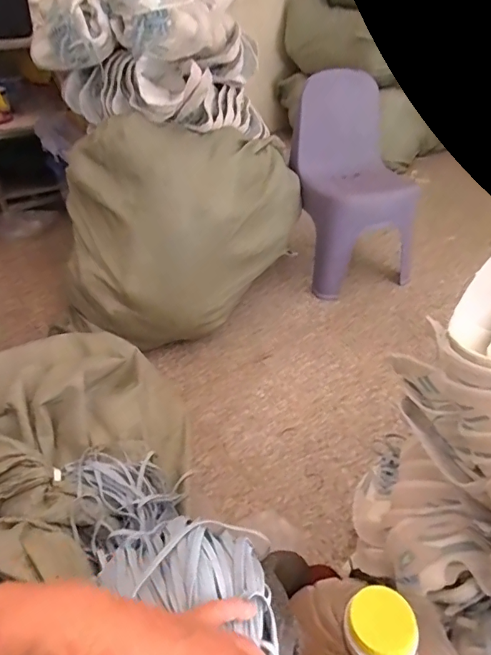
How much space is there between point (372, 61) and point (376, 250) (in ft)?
3.010

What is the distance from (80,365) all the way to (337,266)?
86.4cm

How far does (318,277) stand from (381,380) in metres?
0.394

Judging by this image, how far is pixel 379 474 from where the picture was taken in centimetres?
76.0

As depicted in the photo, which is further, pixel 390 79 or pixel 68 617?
pixel 390 79

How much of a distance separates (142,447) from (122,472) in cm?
5.1

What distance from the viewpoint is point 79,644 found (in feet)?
0.778

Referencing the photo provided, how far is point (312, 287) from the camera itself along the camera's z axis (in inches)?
56.28

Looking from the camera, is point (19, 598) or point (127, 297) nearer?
point (19, 598)

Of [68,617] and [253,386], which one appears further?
[253,386]

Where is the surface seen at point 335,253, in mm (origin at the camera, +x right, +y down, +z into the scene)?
(268, -220, 1371)

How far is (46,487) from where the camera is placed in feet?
2.123

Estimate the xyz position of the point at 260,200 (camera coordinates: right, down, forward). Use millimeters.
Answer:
(38, -316, 1154)

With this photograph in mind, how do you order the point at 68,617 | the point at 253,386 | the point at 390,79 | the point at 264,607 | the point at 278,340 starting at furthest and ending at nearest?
the point at 390,79 > the point at 278,340 > the point at 253,386 > the point at 264,607 > the point at 68,617

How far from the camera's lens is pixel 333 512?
2.949 feet

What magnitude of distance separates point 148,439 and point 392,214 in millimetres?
994

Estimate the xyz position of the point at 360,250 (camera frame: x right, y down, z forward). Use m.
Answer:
(0.406, -0.271, 1.635)

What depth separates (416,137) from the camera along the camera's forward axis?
211.8cm

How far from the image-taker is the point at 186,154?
1.010 m

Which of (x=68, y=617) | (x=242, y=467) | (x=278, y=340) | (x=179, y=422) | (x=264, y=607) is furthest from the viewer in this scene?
(x=278, y=340)

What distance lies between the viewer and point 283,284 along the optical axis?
1.443m

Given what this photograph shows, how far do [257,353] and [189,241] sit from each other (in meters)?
0.348

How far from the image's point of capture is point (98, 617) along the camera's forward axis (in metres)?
0.248
